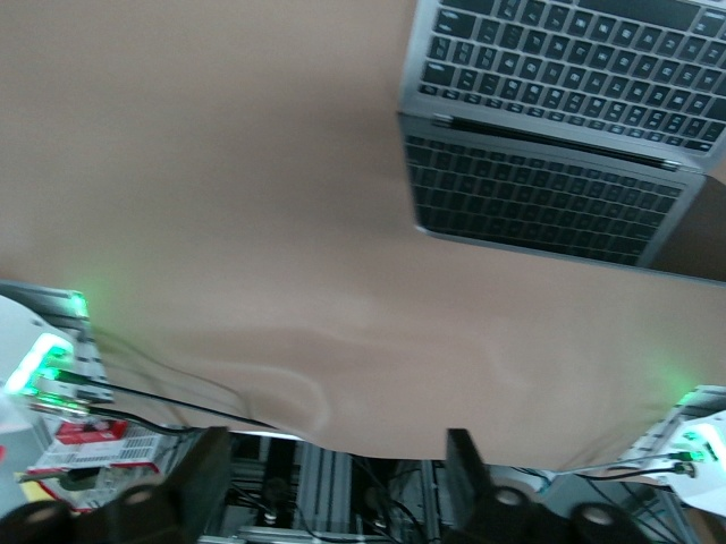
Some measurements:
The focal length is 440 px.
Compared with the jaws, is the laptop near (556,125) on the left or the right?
right

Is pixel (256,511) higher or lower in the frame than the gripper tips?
lower

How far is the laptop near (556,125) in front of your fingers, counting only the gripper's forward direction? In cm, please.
23.4

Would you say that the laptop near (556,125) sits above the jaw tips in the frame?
yes

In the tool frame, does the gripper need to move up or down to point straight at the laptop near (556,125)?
up

